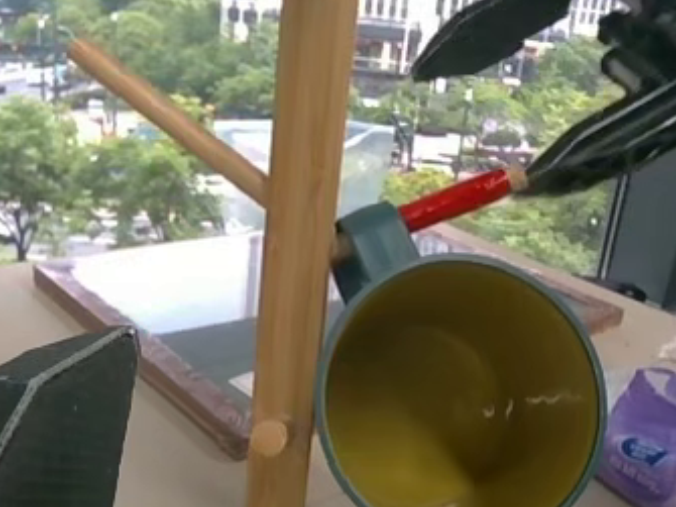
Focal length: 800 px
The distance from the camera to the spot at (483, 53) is 324 millimetres.
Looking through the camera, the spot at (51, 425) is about 74 millimetres away.
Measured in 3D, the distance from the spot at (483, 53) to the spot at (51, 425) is 281 millimetres.
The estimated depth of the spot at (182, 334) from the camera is 547 millimetres.
